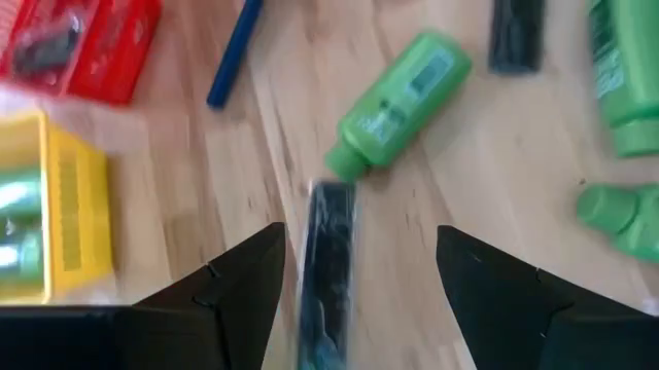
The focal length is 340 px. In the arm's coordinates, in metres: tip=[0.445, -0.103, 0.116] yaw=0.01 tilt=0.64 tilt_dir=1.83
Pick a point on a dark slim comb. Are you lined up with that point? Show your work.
Dark slim comb: at (330, 268)
Where the gripper would land if lowered straight down: (378, 260)
Error right in the image ≈ -0.028 m
Error up in the image ≈ -0.005 m
Image right, in the arm's axes = (cos(yaw), sin(yaw)) = (cos(0.01), sin(0.01)) = (1.000, 0.010)
Image up, in the arm's axes = (-sin(yaw), cos(yaw)) = (-0.010, 1.000)
Move = error right × image right + error up × image up = -0.028 × (1.000, 0.010) + (-0.005) × (-0.010, 1.000) = (-0.028, -0.005) m
New position = tip + move = (0.445, -0.103) + (-0.028, -0.005) = (0.417, -0.108) m
Length of the move = √((-0.028)² + (-0.005)²) = 0.028 m
Lined up (within 0.02 m)? 0.028 ≥ 0.02, so no
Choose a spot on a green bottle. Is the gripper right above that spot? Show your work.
Green bottle: at (396, 103)
Where the gripper would land if lowered straight down: (378, 260)
Error right in the image ≈ 0.016 m
Error up in the image ≈ 0.080 m
Image right, in the arm's axes = (cos(yaw), sin(yaw)) = (cos(0.01), sin(0.01)) = (1.000, 0.010)
Image up, in the arm's axes = (-sin(yaw), cos(yaw)) = (-0.010, 1.000)
Move = error right × image right + error up × image up = 0.016 × (1.000, 0.010) + 0.080 × (-0.010, 1.000) = (0.015, 0.080) m
New position = tip + move = (0.445, -0.103) + (0.015, 0.080) = (0.460, -0.023) m
Length of the move = √(0.015² + 0.080²) = 0.081 m
Lined up (within 0.02 m)? 0.081 ≥ 0.02, so no
